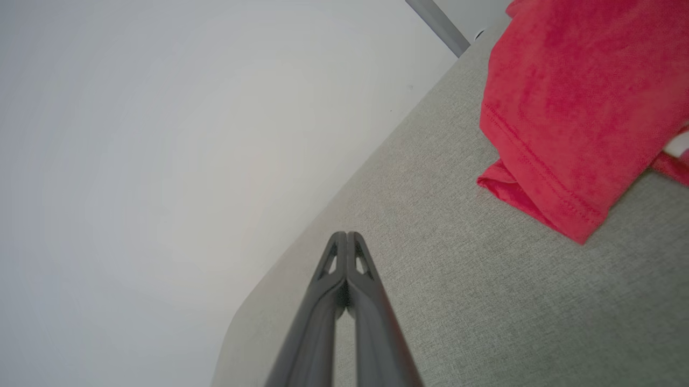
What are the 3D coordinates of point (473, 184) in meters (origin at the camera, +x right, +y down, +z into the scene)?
(0.107, -0.024, 0.219)

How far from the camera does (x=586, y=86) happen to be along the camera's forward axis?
15.0 centimetres

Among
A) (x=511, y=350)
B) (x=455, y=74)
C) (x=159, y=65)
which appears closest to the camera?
(x=511, y=350)

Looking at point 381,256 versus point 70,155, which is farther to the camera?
point 70,155

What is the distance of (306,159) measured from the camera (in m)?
0.62

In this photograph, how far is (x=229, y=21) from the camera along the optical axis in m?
0.50

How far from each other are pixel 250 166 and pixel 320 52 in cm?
28.4

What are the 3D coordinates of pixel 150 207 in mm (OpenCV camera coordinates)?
(-440, -14, 590)

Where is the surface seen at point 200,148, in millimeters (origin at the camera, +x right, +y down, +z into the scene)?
(-310, -141, 565)

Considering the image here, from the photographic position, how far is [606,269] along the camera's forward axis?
5.12 inches

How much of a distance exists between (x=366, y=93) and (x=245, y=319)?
57.2 centimetres

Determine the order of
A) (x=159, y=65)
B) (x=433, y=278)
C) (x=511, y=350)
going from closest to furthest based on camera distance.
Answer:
1. (x=511, y=350)
2. (x=433, y=278)
3. (x=159, y=65)

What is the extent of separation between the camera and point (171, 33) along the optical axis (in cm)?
49.1

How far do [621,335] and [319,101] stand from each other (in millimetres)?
596

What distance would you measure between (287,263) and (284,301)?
101 millimetres

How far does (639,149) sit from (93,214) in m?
0.85

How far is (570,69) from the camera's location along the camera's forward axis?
160 millimetres

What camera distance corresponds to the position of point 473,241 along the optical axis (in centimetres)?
19.7

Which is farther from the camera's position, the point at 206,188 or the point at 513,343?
the point at 206,188

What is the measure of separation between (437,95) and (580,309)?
0.30m

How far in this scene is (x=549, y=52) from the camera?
6.76 inches

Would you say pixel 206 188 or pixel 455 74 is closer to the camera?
pixel 455 74

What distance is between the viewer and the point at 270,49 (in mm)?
529
